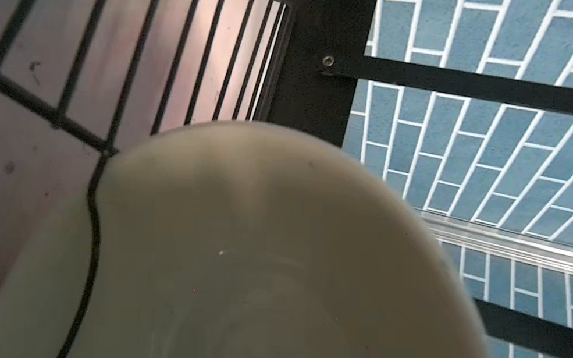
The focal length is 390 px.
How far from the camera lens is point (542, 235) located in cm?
71.0

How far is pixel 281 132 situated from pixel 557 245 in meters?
0.788

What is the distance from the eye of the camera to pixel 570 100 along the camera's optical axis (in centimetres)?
18.2

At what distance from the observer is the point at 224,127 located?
9.0 cm

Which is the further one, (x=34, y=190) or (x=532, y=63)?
(x=532, y=63)

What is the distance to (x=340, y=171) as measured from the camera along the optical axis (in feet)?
0.273

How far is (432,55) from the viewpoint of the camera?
1.591ft

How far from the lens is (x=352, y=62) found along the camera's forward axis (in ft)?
0.668

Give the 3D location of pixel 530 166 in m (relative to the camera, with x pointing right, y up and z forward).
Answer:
(0.342, 0.018, 0.585)

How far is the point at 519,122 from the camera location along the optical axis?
1.737 ft

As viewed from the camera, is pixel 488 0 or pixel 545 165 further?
pixel 545 165

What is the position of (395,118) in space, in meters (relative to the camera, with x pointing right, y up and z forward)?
(0.159, 0.083, 0.592)

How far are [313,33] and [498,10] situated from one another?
296 mm

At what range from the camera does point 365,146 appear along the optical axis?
663 millimetres

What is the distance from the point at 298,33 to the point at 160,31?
95 millimetres

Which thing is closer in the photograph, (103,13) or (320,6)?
(103,13)

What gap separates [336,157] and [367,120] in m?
0.548
